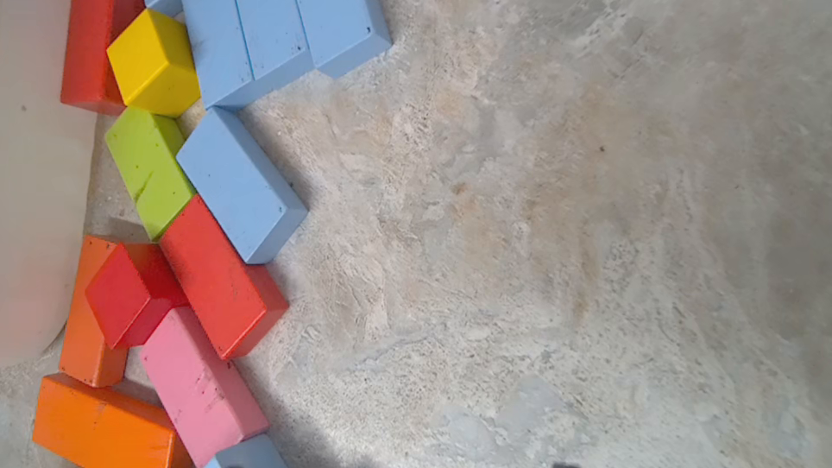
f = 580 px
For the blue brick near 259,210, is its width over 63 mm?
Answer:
no
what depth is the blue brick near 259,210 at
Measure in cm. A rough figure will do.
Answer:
24 cm
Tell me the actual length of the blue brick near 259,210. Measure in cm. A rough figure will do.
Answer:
6 cm
